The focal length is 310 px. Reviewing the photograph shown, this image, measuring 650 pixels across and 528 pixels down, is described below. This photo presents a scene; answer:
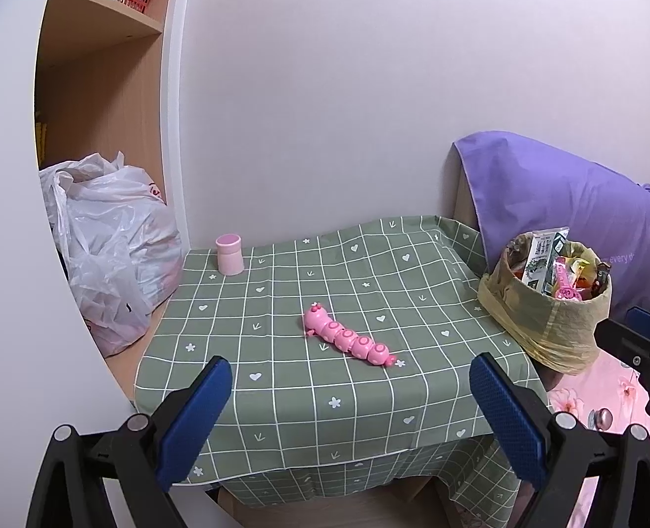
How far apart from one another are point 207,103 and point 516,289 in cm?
64.0

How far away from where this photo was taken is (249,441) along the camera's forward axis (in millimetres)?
329

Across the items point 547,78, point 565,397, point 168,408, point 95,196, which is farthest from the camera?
point 547,78

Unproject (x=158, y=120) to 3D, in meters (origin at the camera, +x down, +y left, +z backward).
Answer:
(-0.263, 0.308, -0.454)

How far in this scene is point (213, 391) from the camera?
3.84 inches

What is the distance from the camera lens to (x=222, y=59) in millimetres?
463

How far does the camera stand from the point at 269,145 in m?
0.567

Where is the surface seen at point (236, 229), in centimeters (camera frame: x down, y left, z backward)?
(-7.6, 19.3, -64.4)

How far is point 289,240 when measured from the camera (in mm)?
673

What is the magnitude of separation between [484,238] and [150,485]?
2.200ft

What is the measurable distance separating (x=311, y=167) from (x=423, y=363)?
428 millimetres

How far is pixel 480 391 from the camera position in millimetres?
95

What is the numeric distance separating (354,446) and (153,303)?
37.9 cm

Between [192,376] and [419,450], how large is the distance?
16.24 inches

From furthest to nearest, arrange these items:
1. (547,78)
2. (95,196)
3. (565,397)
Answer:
(547,78) > (565,397) > (95,196)

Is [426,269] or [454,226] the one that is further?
[454,226]

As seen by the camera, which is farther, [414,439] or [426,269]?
[426,269]

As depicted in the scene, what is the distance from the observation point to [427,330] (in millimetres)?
450

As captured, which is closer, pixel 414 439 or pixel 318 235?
pixel 414 439

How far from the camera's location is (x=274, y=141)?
1.851ft

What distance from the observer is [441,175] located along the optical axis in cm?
63.8

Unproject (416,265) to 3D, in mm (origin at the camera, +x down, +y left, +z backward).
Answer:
(3, -178, -575)

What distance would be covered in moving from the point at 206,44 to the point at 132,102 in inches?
6.88
